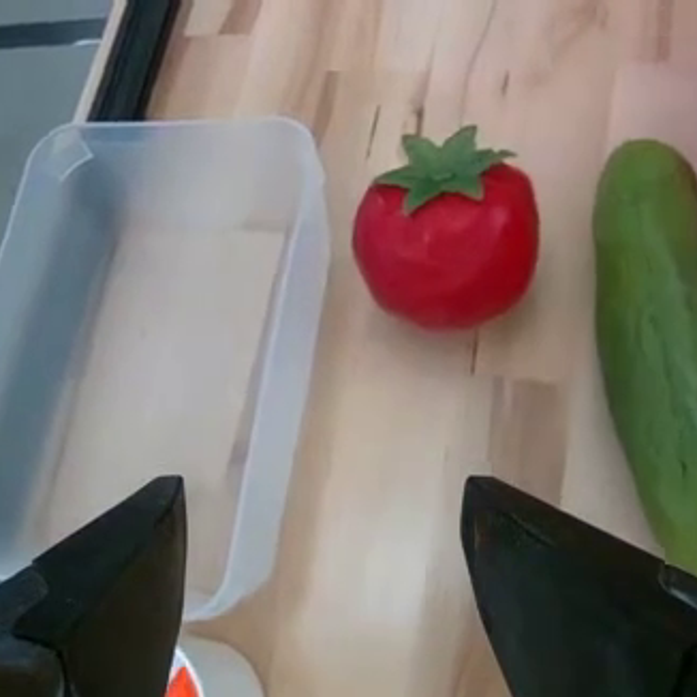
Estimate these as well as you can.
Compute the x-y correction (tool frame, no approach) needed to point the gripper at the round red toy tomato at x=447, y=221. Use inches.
right by 2.0 in; up by 1.2 in
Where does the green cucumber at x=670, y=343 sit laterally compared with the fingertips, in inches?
right by 4.7 in
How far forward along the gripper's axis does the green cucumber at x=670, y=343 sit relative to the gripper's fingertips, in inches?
approx. 4.6 in
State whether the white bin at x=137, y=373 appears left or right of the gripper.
left
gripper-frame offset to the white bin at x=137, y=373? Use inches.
left by 2.7 in; down by 1.8 in; forward by 8.3 in
